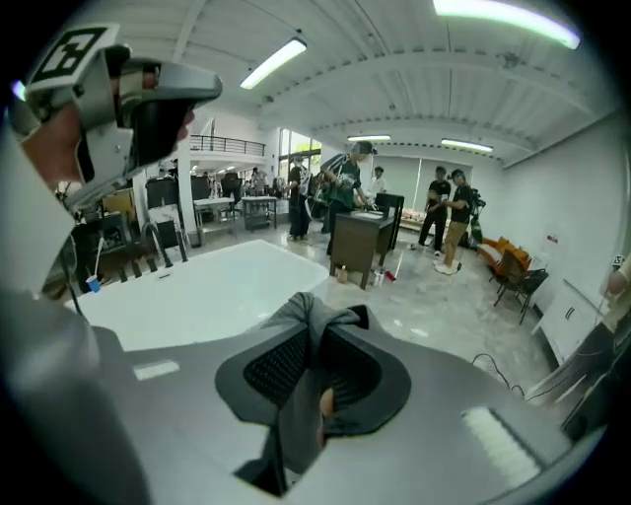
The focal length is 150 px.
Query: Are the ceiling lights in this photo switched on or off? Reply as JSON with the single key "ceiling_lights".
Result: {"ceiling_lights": "on"}
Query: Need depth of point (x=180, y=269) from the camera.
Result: 2.2 ft
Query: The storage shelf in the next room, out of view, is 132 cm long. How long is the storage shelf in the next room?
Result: 132 cm long
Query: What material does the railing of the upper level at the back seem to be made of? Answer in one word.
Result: Metal
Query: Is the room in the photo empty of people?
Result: No, several people are in the room.
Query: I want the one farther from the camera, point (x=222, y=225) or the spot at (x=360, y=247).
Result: point (x=222, y=225)
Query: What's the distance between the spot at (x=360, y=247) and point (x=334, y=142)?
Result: 15.0 ft
